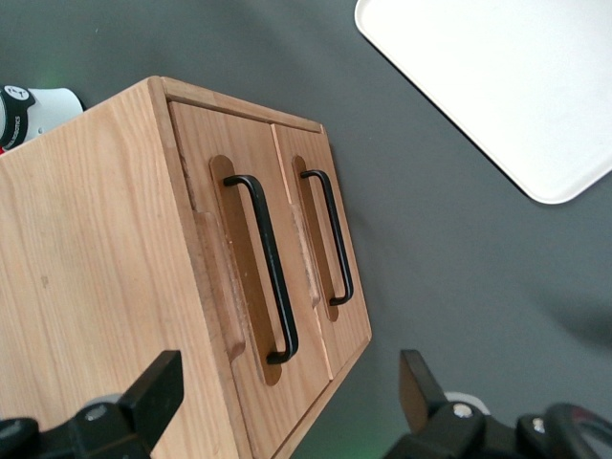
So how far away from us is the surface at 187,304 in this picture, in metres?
0.276m
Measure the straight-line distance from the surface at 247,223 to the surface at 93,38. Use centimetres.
68.6cm
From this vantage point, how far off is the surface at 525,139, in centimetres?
45.8cm
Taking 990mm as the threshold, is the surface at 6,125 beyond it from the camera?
Nope
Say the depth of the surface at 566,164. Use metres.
0.444m
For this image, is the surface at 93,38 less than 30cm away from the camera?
Nope
